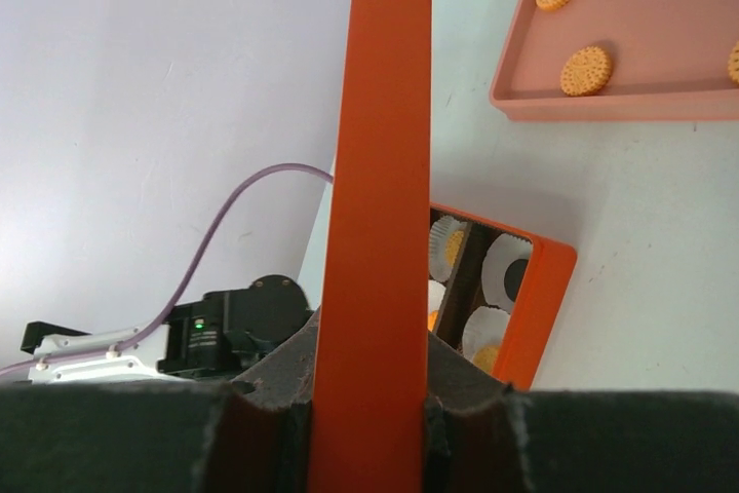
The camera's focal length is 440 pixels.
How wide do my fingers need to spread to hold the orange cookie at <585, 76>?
around 1.8 inches
